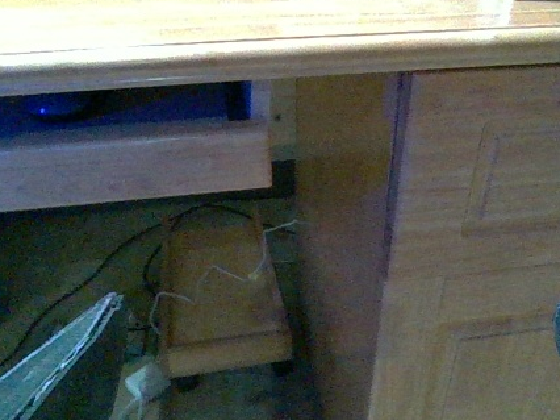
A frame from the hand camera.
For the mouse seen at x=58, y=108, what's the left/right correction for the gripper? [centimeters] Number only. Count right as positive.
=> -16.4
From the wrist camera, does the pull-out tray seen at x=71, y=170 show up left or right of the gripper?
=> left
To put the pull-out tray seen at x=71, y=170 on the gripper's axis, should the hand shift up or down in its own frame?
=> down
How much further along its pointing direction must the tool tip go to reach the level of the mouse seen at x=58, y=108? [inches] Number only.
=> 9.8
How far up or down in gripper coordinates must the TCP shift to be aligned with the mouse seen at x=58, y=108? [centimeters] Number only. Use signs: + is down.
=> 5.2
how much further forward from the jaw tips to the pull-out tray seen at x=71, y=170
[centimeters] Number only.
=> 22.8
